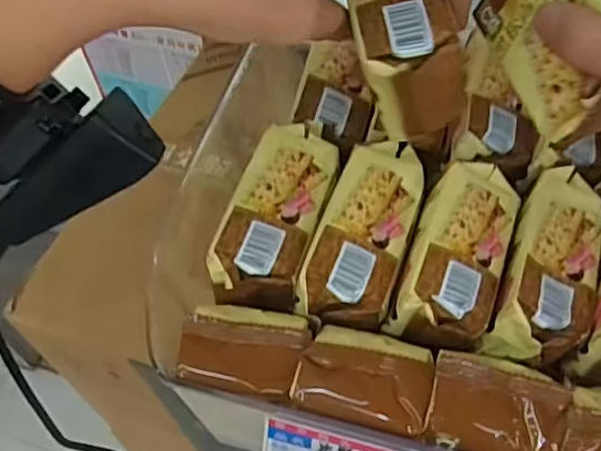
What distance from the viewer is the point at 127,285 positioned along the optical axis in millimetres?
506

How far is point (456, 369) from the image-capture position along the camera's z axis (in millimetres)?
259

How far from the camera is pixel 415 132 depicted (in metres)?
0.294

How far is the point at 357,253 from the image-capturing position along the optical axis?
29.1 cm

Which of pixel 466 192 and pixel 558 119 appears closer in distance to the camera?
pixel 558 119

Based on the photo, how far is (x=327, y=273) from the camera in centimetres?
28.5

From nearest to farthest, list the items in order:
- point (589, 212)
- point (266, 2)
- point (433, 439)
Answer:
point (266, 2)
point (433, 439)
point (589, 212)

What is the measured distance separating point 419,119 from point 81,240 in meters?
0.290

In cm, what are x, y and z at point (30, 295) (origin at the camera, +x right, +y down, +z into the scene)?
(-18.6, 5.0, 44.9)

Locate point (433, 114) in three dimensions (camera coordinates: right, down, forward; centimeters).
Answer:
(6.2, -5.0, 28.5)

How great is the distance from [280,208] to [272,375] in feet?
0.271

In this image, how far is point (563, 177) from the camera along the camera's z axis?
0.317 m

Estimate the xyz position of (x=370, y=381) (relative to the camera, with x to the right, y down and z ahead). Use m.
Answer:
(0.031, 0.068, 0.265)

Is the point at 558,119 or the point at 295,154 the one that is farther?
the point at 295,154

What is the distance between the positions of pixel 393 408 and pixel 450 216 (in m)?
0.096

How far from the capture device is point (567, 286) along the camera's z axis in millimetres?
283

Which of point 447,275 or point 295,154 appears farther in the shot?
point 295,154

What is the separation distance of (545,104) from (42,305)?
1.183 ft

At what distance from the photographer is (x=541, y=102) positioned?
27.9 centimetres

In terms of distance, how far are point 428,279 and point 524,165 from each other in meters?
0.103

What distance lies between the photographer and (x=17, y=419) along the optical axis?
177.5cm

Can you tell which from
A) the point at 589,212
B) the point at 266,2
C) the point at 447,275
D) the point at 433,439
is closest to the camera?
the point at 266,2

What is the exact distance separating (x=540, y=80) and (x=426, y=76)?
0.055 m
